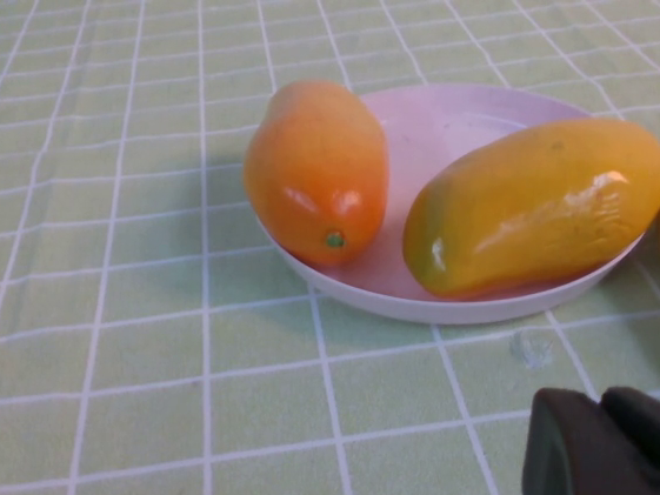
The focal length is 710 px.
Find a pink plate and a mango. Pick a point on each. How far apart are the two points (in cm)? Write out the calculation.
Pink plate: at (438, 122), depth: about 40.5 cm
Mango: at (542, 205), depth: about 26.9 cm
Offset across the image: about 6.5 cm
Depth offset = 40.5 - 26.9 = 13.6 cm
Straight-line distance = sqrt(offset across the image^2 + depth offset^2) = sqrt(6.5^2 + 13.6^2) = 15.1 cm
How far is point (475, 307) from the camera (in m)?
0.277
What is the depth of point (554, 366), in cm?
27.4
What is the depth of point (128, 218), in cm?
37.2
